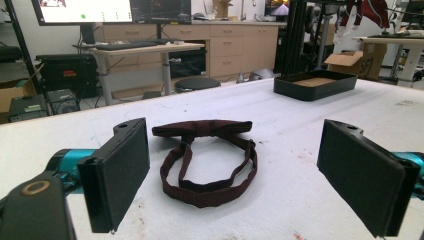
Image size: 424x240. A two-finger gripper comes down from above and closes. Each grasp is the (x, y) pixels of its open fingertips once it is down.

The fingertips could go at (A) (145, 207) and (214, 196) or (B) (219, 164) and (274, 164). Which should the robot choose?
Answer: B

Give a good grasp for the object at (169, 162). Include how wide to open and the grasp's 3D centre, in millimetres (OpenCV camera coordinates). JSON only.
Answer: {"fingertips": [[158, 161], [199, 161]], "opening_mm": 44, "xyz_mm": [-36, 44, 231]}

